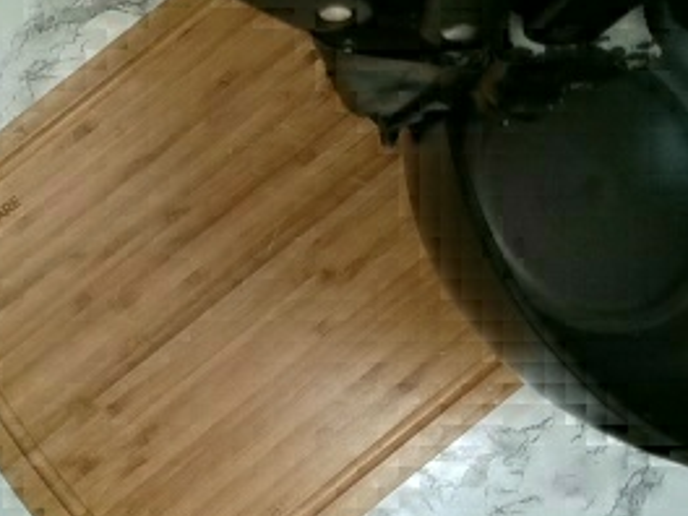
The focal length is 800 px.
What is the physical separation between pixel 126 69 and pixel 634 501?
369 millimetres

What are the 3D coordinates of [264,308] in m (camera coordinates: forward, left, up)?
(0.441, 0.044, -0.028)

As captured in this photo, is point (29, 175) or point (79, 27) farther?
point (79, 27)

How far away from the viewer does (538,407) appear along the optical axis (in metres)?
0.441

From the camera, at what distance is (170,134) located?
459 mm

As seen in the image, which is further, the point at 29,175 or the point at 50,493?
the point at 29,175

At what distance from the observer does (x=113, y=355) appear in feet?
1.429

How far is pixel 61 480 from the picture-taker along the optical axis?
42.4cm

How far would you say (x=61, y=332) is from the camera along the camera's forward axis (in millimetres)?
438

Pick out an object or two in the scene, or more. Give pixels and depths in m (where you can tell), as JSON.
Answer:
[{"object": "bowl", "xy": [624, 212]}, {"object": "board", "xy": [194, 319], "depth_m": 0.439}]

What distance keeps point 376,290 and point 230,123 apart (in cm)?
12.8

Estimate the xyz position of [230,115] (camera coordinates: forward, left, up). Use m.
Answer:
(0.461, 0.065, 0.082)

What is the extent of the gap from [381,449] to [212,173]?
18.0cm

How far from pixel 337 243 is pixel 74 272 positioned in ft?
0.490

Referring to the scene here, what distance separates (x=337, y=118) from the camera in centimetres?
46.1

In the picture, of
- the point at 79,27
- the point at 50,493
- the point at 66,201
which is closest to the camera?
the point at 50,493

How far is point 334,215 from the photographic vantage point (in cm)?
45.0

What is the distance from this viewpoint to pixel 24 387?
0.433 meters
